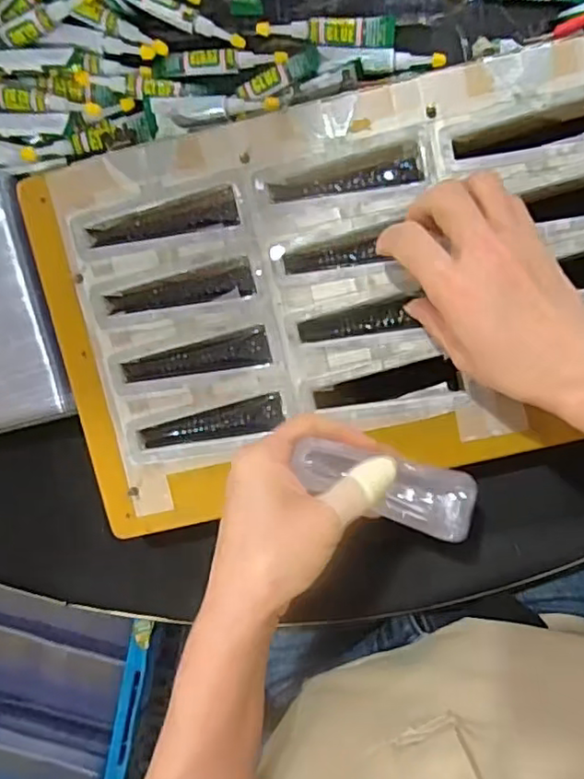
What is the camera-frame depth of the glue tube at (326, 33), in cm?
38.4
